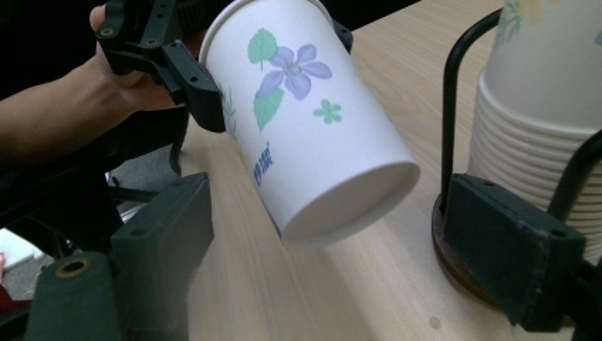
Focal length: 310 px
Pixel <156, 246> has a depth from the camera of 2.5 inches.
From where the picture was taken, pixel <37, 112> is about 12.1 inches away.
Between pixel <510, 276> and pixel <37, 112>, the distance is 15.7 inches.
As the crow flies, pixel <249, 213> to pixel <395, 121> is 6.6 inches.
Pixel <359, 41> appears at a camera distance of 17.6 inches.
